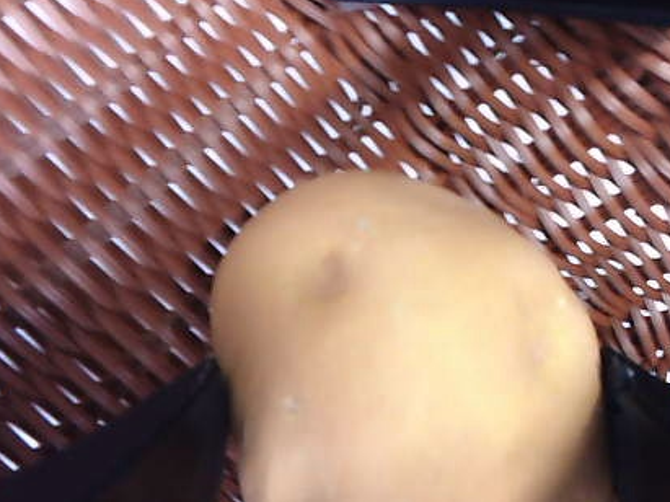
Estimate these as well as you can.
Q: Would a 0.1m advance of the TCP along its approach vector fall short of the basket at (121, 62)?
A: no
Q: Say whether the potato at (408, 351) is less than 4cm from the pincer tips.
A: yes
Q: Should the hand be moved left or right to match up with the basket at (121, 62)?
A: left
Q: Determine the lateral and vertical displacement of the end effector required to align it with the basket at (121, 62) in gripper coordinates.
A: 0.070m left, 0.046m up
